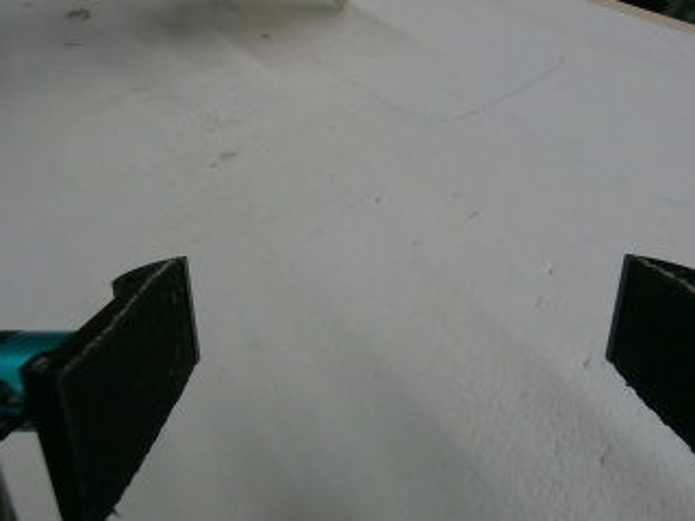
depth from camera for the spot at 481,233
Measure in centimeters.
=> Around 20.7 cm.
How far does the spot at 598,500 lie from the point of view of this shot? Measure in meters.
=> Around 0.134 m.
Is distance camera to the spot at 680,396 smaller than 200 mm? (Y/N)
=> Y.
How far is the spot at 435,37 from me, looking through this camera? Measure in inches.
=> Around 13.4 in.
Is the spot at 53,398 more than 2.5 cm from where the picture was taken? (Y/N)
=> Y.
